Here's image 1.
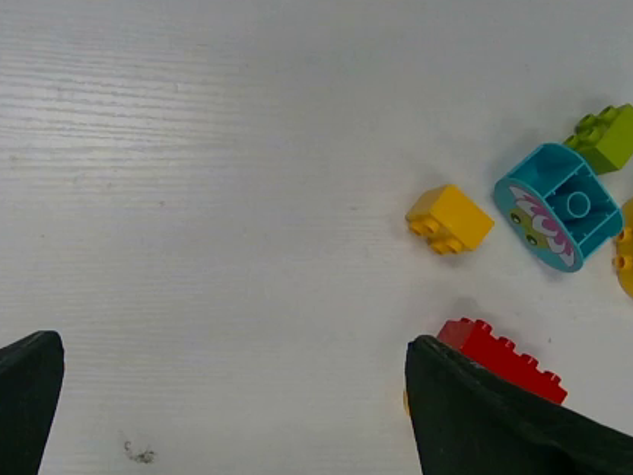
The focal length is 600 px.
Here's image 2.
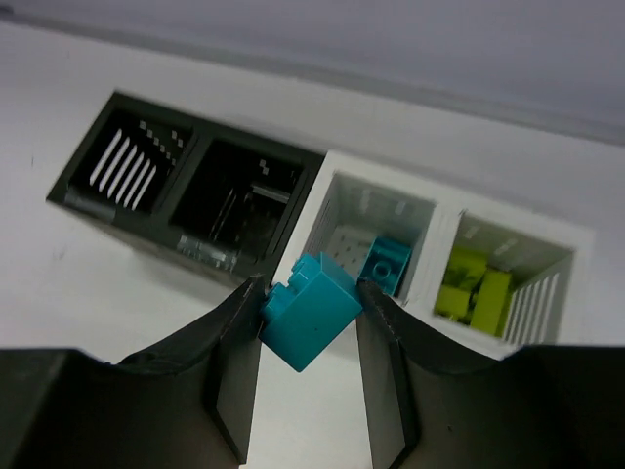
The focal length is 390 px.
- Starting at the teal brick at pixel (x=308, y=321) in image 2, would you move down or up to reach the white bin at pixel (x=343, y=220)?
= up
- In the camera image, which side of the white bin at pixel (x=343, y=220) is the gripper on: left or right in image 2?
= left
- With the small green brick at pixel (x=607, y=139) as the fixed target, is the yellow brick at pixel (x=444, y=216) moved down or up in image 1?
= up
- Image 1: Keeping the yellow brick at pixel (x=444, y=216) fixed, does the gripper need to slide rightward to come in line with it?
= yep
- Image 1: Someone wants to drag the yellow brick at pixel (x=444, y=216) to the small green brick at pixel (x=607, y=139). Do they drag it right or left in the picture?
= right
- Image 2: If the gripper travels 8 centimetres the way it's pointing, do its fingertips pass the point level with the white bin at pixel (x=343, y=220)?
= nope
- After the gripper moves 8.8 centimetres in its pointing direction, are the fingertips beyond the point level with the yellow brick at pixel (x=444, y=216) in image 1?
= nope
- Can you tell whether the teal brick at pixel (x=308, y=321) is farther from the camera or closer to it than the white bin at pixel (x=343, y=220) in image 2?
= closer
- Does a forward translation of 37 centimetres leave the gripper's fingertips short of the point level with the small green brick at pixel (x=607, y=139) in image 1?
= nope
